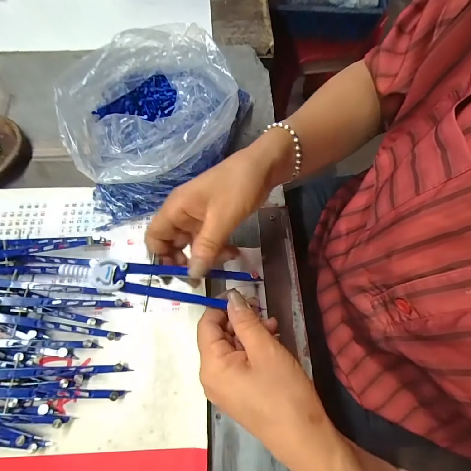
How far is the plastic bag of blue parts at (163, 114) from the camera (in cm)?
33.3
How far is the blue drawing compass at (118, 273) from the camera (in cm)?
23.0
